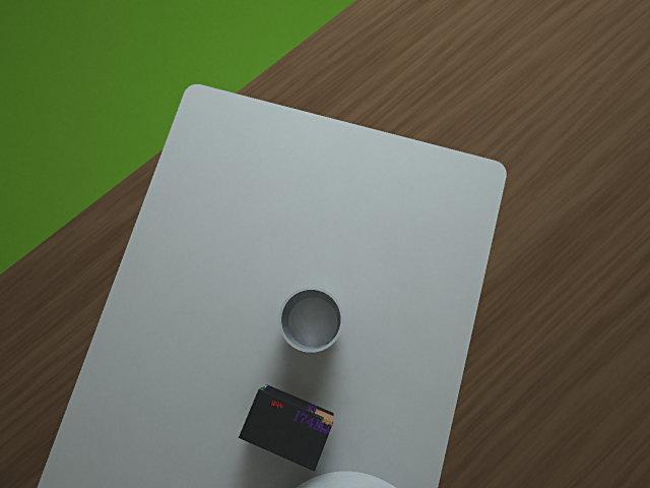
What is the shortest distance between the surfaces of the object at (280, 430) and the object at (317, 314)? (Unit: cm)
4.3
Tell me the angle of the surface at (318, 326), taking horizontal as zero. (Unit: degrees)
0
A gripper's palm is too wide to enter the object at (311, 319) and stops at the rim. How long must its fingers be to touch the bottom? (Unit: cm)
4.6
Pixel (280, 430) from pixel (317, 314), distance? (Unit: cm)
11.6
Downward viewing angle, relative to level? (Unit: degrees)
78
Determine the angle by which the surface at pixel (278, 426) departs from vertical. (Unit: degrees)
90
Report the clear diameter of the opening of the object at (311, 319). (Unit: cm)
5.3
